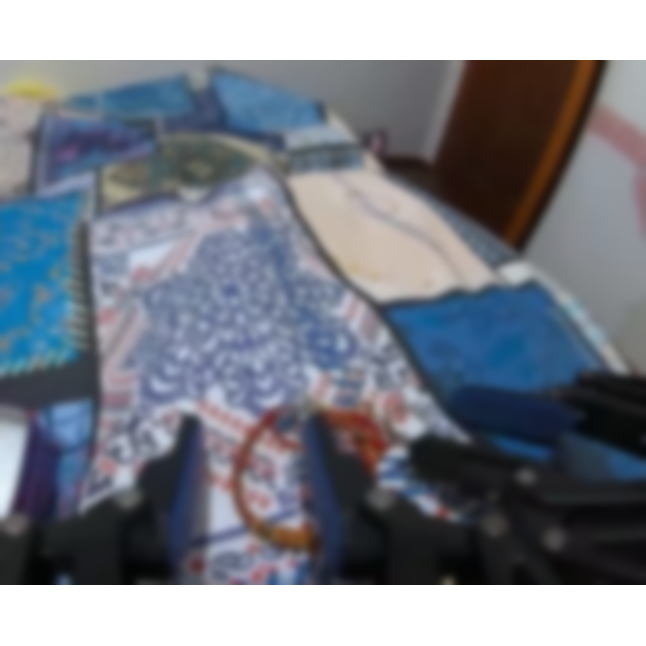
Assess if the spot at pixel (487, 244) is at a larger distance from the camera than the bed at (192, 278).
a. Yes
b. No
a.

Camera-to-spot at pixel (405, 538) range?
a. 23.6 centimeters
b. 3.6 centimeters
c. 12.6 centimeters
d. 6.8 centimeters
d.

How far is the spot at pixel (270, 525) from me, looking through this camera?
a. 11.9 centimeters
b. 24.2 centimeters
a.

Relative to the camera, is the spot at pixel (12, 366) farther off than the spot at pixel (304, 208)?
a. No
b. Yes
a.

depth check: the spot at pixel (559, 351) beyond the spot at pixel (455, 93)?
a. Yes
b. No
b.

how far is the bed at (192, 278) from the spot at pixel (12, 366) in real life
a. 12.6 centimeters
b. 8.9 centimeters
a.

